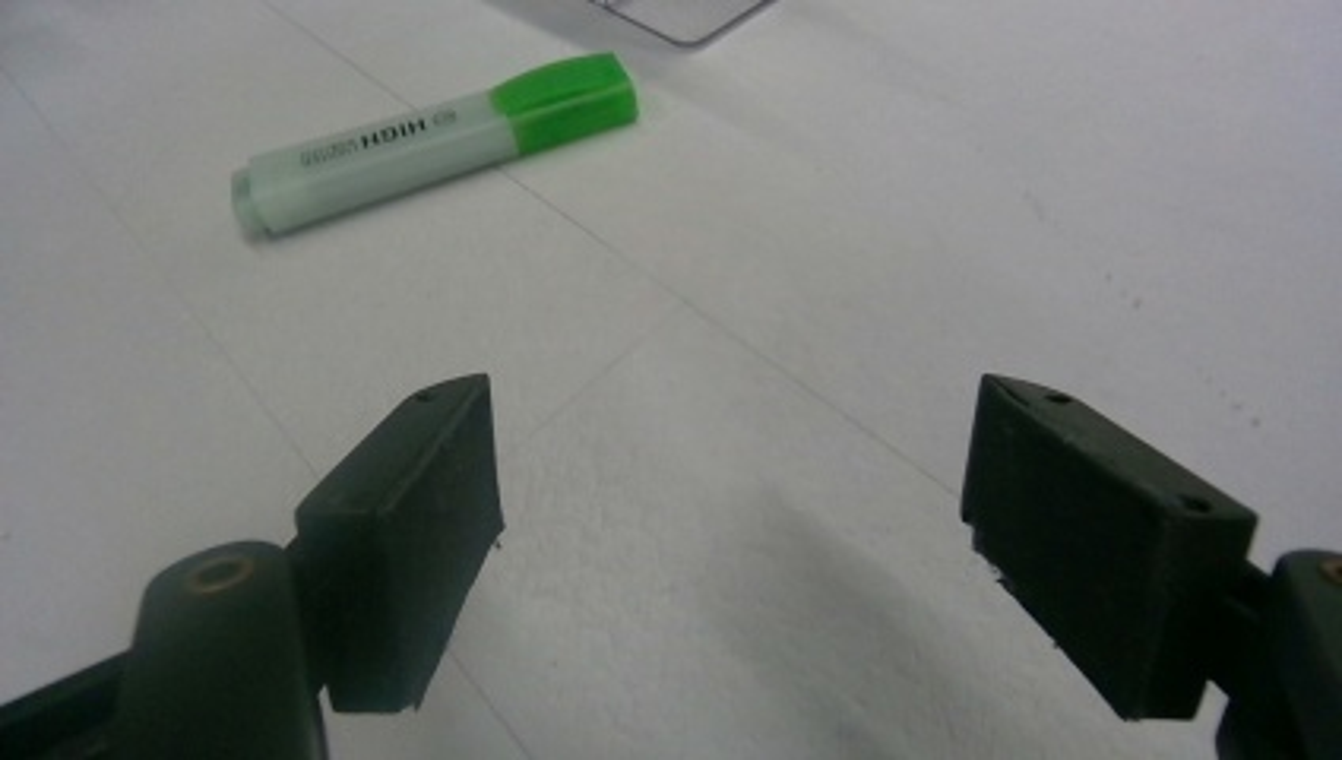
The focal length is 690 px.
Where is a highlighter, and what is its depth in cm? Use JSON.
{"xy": [305, 182], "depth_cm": 19.5}
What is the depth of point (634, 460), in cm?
15.5
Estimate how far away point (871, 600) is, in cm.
13.5
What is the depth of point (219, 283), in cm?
19.5
